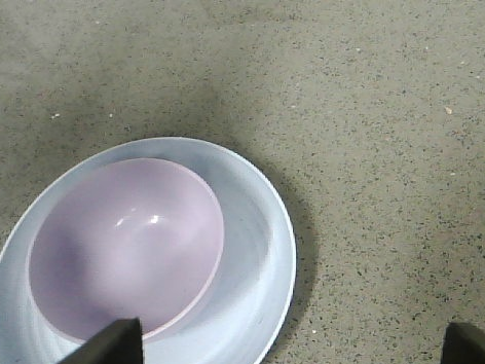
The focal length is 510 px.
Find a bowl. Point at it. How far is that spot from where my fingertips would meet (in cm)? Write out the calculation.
Where the fingertips would meet: at (297, 357), depth ≈ 12.0 cm
Bowl: at (127, 247), depth ≈ 39.5 cm
Forward = object depth − fingertip depth = 39.5 − 12.0 = 27.5 cm
Right of the fingertips ≈ -13.1 cm
Down from the fingertips ≈ -1.7 cm
Distance = √(forward² + right² + down²) = √(27.5² + (-13.1)² + (-1.7)²) = 30.5 cm
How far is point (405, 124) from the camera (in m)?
0.424
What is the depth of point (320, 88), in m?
0.455
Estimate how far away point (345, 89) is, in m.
0.450
